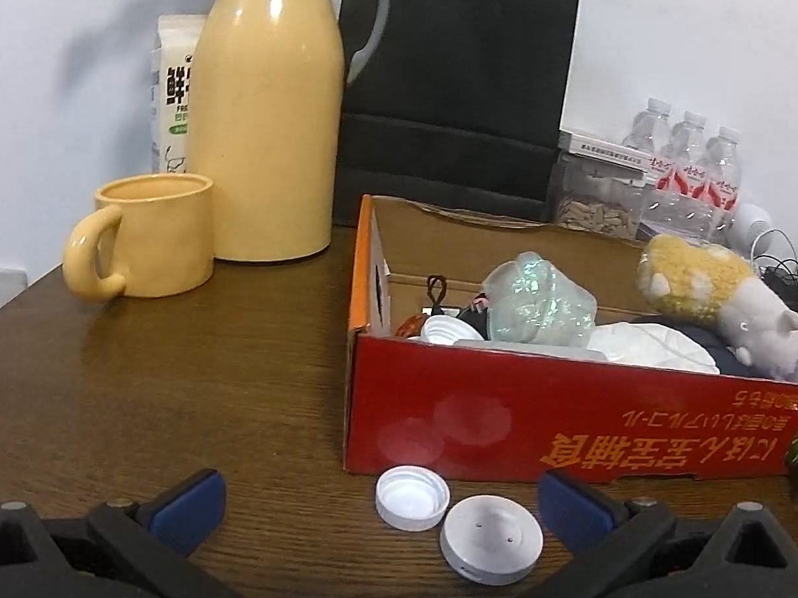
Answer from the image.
1. checking depth order, the yellow mug or the white lid nearer the camera?
Options: the yellow mug | the white lid
the white lid
2. checking depth order, the table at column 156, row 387 or the bottle cap nearer the camera?
Options: the table | the bottle cap
the bottle cap
3. checking depth order, the white cloth or the red box nearer the camera?
Options: the red box | the white cloth
the red box
4. checking depth order, the yellow-white plush toy or the yellow flask nearer the camera?
Options: the yellow-white plush toy | the yellow flask
the yellow-white plush toy
5. depth of the shiny crumpled wrapper
Options: 17.4 in | 9.9 in
9.9 in
